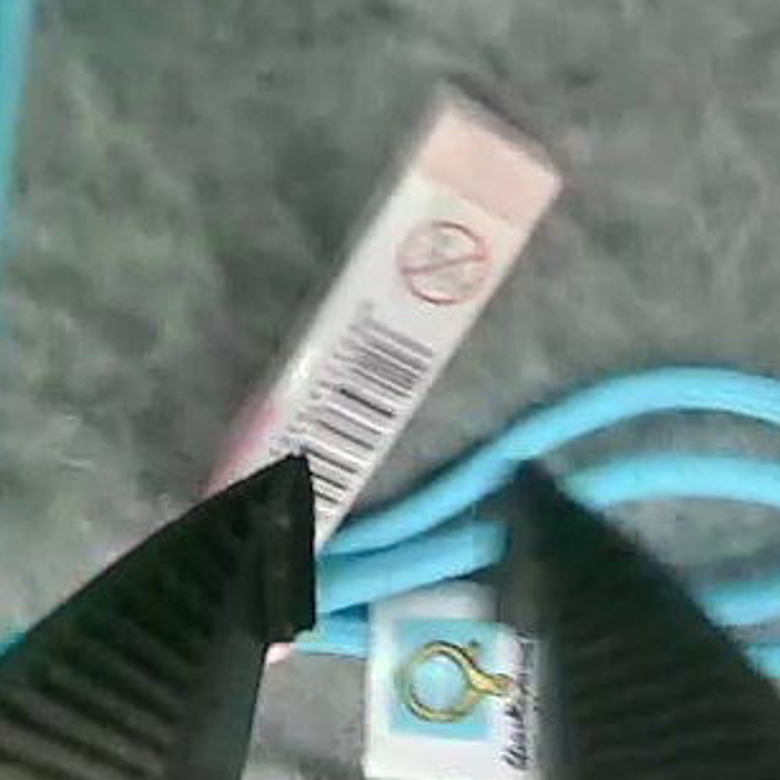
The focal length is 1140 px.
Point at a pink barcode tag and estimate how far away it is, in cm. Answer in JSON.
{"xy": [379, 331], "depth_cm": 14.9}
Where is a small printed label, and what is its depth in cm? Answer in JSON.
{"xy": [456, 687], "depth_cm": 16.6}
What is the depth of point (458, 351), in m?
0.15
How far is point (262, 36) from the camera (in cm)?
14.1
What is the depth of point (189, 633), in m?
0.10
